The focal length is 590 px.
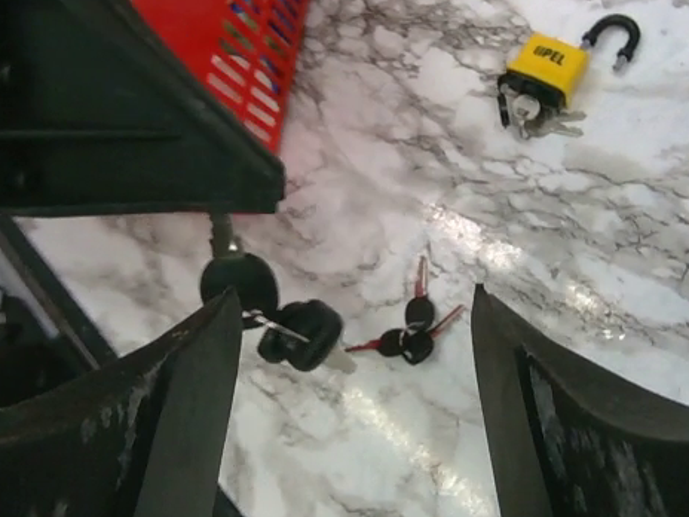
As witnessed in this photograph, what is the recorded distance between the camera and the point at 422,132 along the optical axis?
44.8 cm

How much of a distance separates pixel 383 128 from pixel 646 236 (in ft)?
0.70

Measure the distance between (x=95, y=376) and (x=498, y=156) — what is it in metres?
0.36

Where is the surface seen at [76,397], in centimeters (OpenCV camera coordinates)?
(-3.9, 2.0, 8.8)

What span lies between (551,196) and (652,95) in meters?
0.09

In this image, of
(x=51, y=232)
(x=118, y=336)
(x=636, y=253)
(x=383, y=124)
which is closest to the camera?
(x=636, y=253)

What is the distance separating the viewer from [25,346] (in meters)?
0.58

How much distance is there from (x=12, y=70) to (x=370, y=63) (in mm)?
365

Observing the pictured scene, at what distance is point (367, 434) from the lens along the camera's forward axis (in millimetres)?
413

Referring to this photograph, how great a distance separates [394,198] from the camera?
447mm

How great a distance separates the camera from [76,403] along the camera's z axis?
0.279ft

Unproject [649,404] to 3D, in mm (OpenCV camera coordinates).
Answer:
(41, 20, 76)

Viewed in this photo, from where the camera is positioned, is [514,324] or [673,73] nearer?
[514,324]

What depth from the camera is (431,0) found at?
474 millimetres

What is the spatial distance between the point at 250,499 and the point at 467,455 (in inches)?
6.84

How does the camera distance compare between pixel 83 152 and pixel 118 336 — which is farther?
pixel 118 336

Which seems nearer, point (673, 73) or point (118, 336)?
point (673, 73)

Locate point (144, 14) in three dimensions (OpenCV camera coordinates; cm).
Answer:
(-12.2, -15.0, 35.6)

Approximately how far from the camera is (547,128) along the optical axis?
0.40 metres

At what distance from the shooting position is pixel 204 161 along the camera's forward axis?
0.18 metres

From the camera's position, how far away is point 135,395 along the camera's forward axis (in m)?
0.09

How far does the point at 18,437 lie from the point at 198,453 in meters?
0.05

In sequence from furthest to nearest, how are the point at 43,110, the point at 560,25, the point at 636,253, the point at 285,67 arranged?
the point at 285,67, the point at 560,25, the point at 636,253, the point at 43,110
